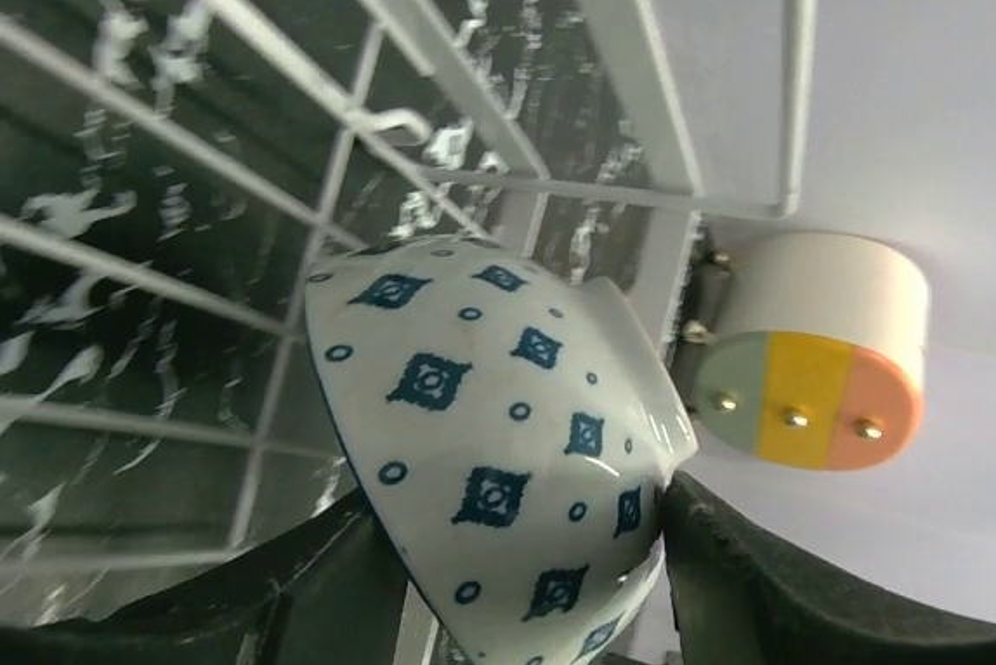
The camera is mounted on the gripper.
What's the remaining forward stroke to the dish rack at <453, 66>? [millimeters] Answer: About 99 mm.
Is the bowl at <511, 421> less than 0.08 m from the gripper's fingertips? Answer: yes
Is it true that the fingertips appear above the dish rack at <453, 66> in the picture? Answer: No.
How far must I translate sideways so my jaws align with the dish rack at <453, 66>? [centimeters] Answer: 2.2 cm to the left, approximately.
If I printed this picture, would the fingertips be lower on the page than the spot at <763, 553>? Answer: No.
